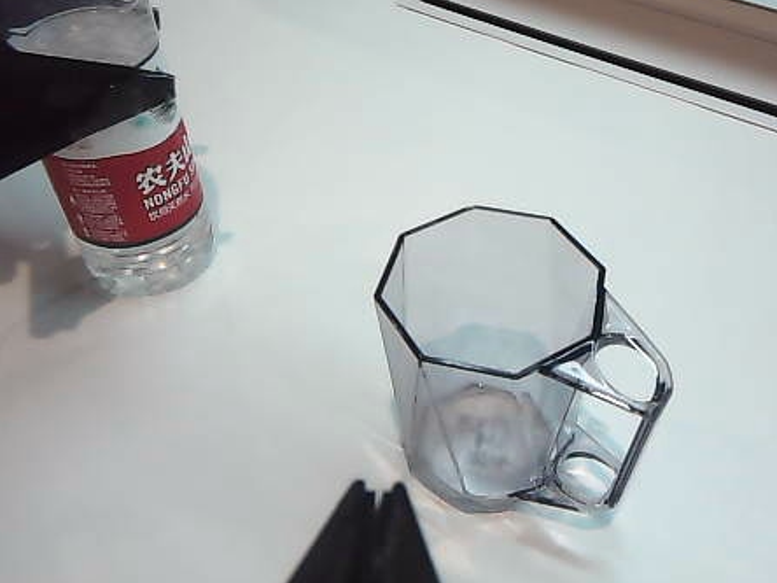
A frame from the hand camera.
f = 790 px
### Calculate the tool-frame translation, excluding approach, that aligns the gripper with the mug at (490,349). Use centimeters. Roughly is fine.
2 cm right; 14 cm down

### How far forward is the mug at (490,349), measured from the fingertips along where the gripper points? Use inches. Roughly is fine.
8 in

